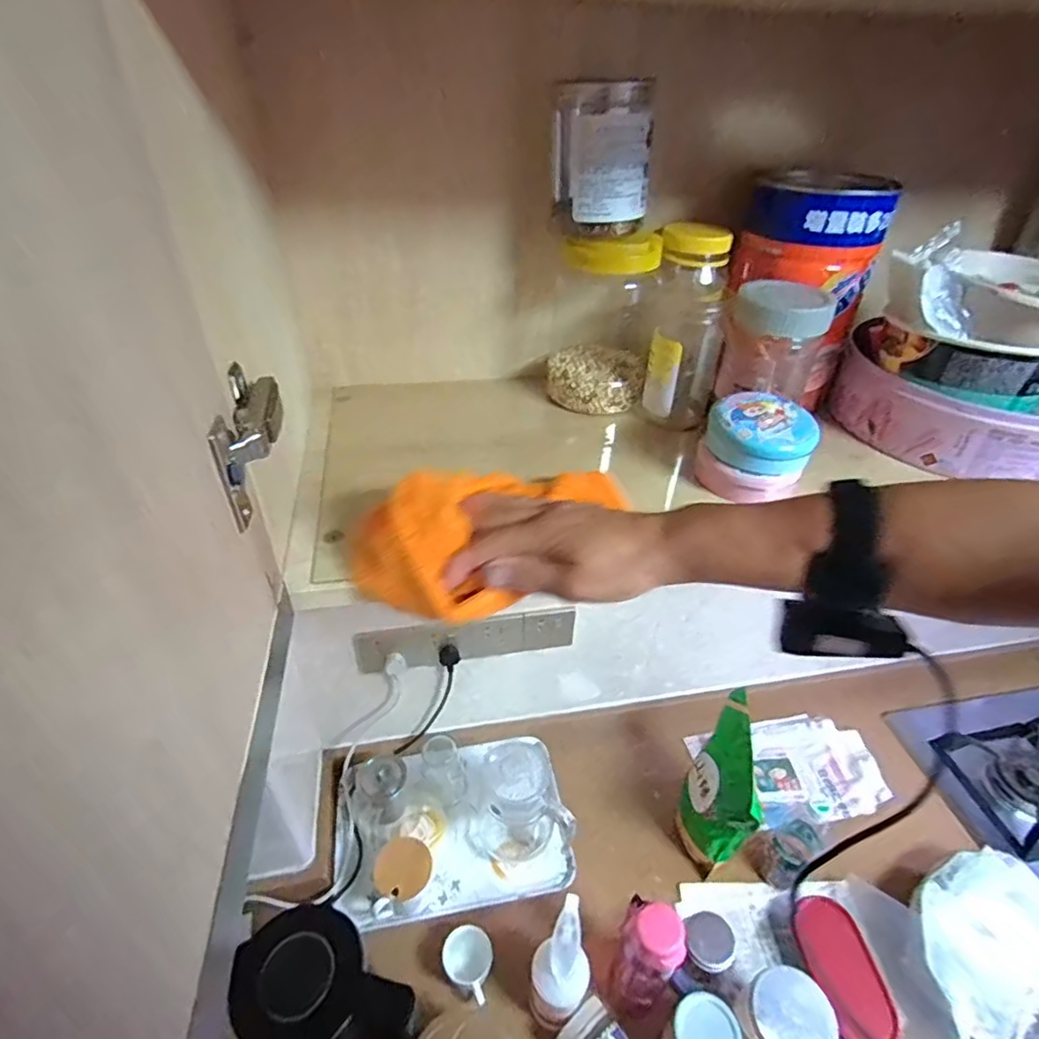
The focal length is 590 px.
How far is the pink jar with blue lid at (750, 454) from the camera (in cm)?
49.3
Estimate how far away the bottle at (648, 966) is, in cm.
76.9
